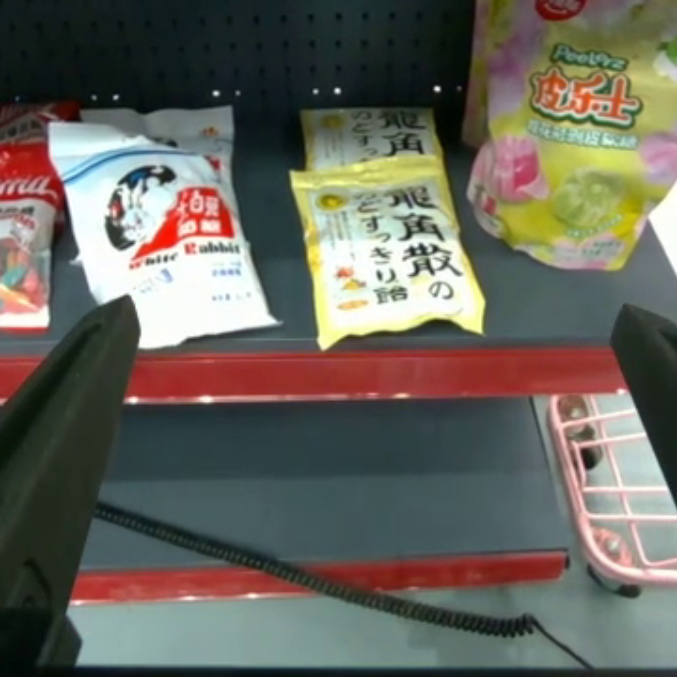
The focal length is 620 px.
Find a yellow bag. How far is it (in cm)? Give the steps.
Position in the image: (392, 271)
Edge pixels: (309, 263), (459, 241)
Span in the image = √((459 - 309)² + (263 - 241)²) = 152 px
Actual span ≈ 12.1 cm
Distance from the camera = focal length × actual span / span in the image = 620 × 12.1 / 152 = 49.4 cm
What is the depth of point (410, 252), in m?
0.476
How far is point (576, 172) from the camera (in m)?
0.447
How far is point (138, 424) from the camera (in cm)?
84.7
